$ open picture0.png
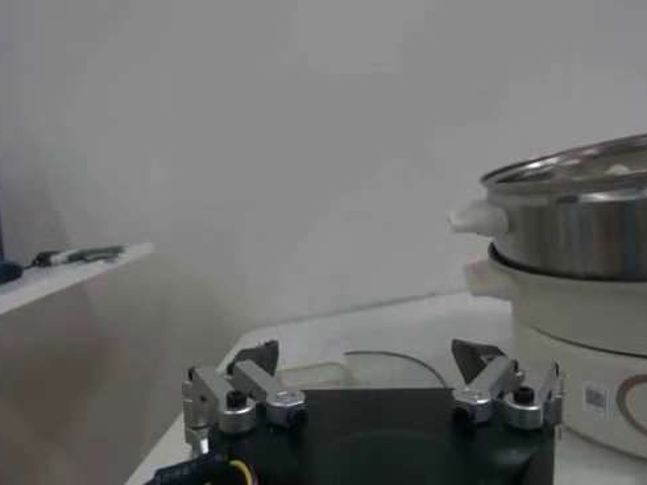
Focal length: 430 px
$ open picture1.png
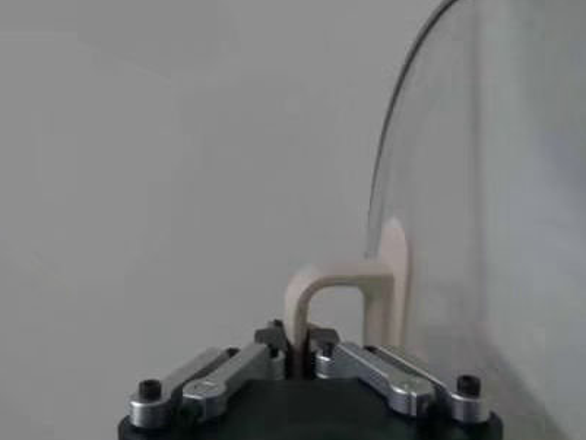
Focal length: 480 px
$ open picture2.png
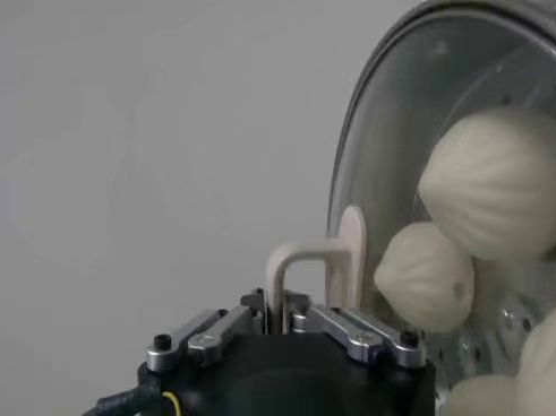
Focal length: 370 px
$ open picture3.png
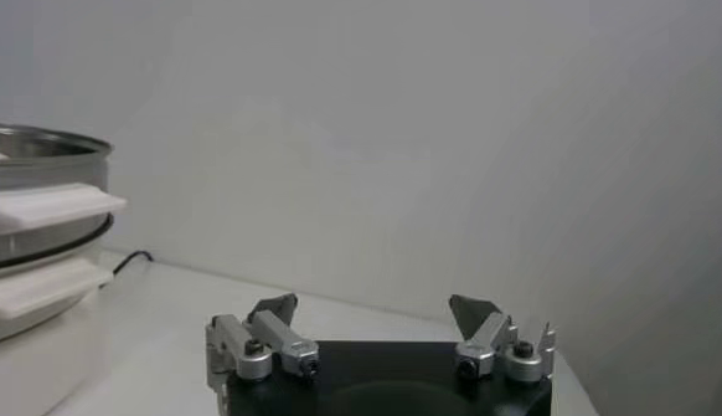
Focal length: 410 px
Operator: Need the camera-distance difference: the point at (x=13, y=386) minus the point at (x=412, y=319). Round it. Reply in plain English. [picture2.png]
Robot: The point at (x=13, y=386) is farther from the camera than the point at (x=412, y=319) by 28 centimeters.
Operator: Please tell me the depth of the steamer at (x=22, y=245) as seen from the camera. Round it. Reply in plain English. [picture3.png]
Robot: The steamer at (x=22, y=245) sits 27 centimeters from the camera.
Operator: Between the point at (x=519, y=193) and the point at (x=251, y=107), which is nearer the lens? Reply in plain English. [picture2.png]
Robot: When the point at (x=251, y=107) and the point at (x=519, y=193) are compared by distance to the camera, the closer is the point at (x=519, y=193).
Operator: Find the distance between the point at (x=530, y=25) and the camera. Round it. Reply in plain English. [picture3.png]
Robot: Seen from the camera, the point at (x=530, y=25) lies at a depth of 52 centimeters.
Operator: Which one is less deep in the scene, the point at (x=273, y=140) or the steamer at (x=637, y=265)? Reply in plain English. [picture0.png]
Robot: Of the point at (x=273, y=140) and the steamer at (x=637, y=265), the camera is closer to the steamer at (x=637, y=265).
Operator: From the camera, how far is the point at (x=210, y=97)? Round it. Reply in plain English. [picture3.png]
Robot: The image puts the point at (x=210, y=97) at a depth of 63 centimeters.
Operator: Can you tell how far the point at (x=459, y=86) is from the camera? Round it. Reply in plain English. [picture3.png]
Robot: Looking through the camera, the point at (x=459, y=86) is about 55 centimeters away.
